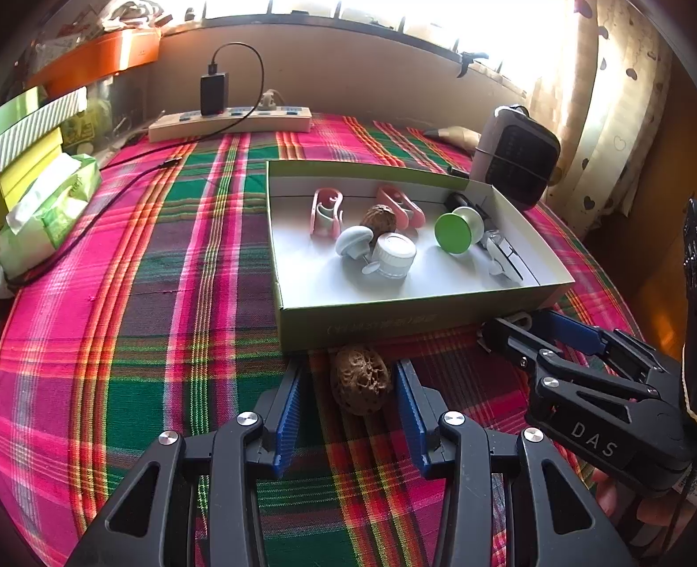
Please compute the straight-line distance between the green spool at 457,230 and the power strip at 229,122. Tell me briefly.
Best guess: 337 mm.

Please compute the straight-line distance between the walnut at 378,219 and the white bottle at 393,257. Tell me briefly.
Best guess: 29 mm.

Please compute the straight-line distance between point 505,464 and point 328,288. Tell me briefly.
Best guess: 130 mm.

